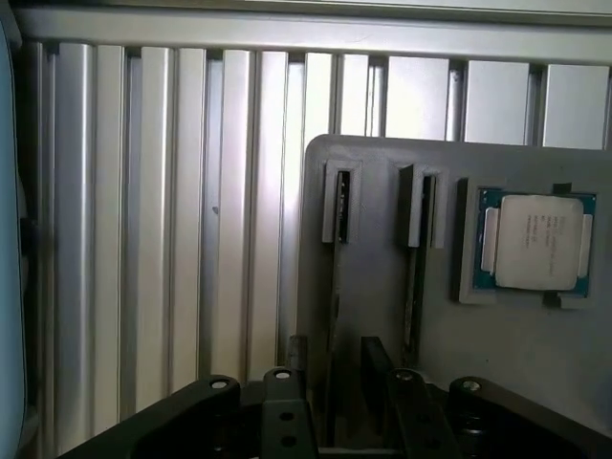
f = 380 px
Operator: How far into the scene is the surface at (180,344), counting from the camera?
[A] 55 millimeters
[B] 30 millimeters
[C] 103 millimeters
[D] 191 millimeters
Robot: [D]
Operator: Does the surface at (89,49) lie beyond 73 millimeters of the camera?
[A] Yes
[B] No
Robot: [A]
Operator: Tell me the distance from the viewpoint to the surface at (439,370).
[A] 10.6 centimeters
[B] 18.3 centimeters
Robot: [B]
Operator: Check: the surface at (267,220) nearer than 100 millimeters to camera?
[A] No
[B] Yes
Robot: [A]
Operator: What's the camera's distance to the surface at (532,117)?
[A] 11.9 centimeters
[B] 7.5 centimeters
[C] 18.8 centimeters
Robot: [C]
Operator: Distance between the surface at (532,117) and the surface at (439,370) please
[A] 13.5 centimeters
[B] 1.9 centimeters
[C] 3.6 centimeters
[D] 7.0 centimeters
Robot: [A]
